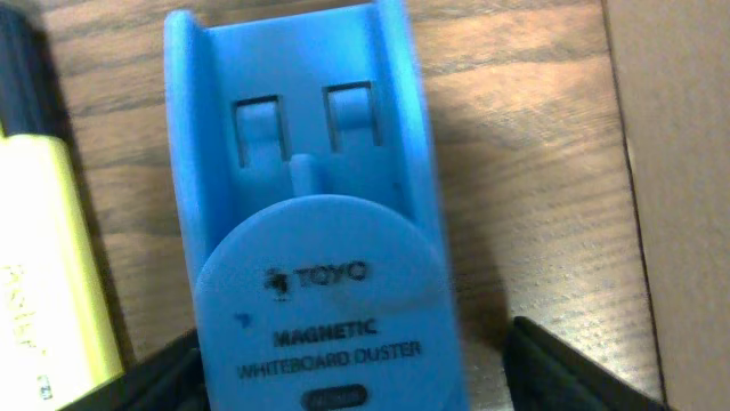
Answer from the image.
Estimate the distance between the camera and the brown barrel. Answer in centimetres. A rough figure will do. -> The camera can't see the brown barrel from here.
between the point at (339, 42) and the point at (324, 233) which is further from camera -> The point at (339, 42)
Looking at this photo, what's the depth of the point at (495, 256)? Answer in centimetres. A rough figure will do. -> About 10 cm
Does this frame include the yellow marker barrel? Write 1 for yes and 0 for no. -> 1
